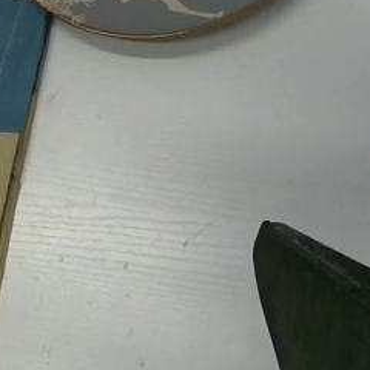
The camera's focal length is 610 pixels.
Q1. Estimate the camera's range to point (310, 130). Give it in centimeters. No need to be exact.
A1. about 35 centimeters

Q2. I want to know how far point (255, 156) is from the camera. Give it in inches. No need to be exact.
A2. about 14 inches

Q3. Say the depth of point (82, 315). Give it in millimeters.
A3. about 335 millimeters

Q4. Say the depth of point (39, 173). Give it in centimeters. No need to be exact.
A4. about 35 centimeters

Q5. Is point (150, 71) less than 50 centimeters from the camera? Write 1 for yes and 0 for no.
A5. 1

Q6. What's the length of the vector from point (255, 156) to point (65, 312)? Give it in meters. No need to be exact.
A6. about 0.14 meters

